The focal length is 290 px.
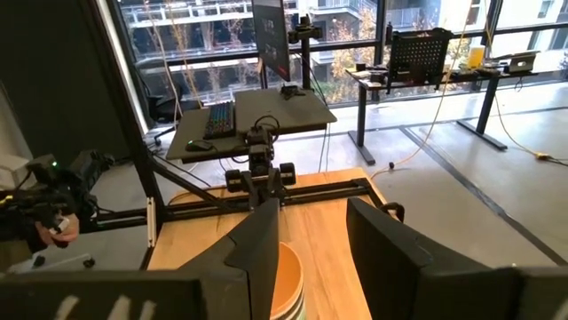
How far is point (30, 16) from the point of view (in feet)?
8.003

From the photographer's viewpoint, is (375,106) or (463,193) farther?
(375,106)

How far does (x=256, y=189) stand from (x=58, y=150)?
2976 mm

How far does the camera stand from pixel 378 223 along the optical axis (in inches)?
3.23

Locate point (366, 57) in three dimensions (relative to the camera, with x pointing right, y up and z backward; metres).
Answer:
(1.097, 1.478, -4.118)

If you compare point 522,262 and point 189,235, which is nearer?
point 189,235

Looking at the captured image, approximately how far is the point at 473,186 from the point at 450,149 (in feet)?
2.136

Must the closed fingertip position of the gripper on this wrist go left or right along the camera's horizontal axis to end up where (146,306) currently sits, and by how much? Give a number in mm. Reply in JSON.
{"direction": "left", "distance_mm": 29}

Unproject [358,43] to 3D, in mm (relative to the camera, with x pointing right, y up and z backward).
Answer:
(966, 1630, -3992)

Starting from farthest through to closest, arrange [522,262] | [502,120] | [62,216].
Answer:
[502,120]
[522,262]
[62,216]

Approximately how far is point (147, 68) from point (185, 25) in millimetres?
668

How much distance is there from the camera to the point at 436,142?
3168 mm

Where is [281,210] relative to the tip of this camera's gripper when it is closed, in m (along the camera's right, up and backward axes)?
(-0.037, -0.153, -0.902)

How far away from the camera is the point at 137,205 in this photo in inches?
99.03

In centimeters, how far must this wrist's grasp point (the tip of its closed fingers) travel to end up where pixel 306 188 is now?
99.5

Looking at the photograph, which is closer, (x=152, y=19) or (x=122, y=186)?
(x=122, y=186)

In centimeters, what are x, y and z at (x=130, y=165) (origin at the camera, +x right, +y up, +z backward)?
(-174.1, -5.2, -316.2)

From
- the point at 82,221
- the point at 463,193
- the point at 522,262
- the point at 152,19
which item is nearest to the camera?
the point at 82,221

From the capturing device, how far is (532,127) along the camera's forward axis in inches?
129.22

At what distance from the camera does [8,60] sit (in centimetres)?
244.7

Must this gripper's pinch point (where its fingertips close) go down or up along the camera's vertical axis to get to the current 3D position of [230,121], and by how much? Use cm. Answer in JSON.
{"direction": "up", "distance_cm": 22.8}

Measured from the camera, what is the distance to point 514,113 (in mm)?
3644

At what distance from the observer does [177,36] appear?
323.1 centimetres

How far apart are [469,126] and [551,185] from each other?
1.223 meters

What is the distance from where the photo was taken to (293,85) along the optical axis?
1718 mm

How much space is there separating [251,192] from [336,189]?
0.414 metres

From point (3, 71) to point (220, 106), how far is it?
2.168 m
